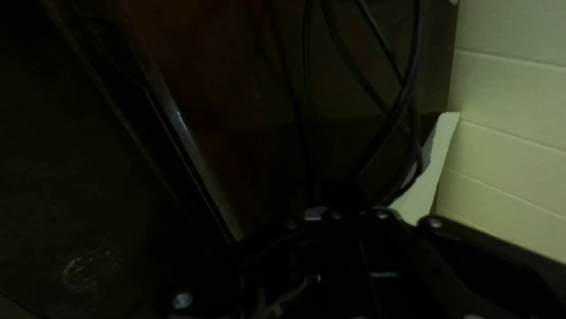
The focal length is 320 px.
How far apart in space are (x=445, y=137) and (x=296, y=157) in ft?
0.687

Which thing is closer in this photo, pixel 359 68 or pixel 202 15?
pixel 202 15

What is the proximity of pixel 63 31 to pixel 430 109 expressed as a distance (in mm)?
380

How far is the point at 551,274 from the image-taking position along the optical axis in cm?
9.3

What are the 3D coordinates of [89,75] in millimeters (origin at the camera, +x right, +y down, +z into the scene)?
(-212, -93, 354)

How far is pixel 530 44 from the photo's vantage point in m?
0.273

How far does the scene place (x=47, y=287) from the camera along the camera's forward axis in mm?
421

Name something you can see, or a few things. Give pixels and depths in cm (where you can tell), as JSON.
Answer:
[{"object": "panelled wall", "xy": [509, 145], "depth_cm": 34.0}, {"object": "black cable", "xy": [399, 106]}, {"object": "pale sheet", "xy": [426, 188], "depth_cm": 38.7}]

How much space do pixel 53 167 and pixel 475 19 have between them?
46.1 centimetres

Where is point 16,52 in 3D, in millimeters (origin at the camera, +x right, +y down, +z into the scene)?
(-256, -104, 310)

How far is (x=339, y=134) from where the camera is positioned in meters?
0.260

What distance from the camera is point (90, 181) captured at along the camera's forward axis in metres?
0.401

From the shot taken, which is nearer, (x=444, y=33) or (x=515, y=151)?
(x=444, y=33)

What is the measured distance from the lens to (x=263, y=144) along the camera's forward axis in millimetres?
215

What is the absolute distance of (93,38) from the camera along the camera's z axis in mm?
321

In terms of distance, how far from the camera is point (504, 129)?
0.334 metres

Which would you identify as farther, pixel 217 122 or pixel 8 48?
pixel 8 48

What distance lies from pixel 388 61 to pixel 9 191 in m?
0.409
